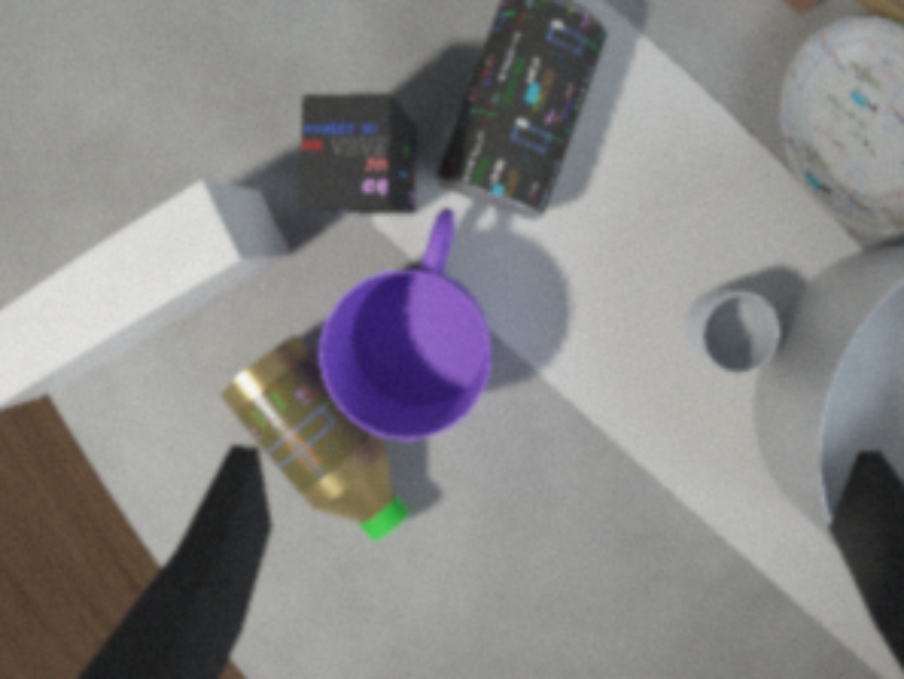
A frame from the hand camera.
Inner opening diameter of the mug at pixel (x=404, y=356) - 89 millimeters
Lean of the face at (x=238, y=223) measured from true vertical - 1 degree
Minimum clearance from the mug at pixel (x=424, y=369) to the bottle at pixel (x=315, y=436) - 10 millimeters
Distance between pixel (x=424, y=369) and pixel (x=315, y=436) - 85 millimeters
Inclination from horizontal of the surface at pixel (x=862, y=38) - 33 degrees
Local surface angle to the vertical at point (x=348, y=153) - 90 degrees
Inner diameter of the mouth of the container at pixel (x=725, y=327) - 45 millimeters
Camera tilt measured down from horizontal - 82 degrees
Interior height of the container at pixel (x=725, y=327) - 45 millimeters
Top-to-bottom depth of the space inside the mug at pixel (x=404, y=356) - 72 millimeters
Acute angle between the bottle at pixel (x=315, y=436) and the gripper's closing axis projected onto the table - 49 degrees
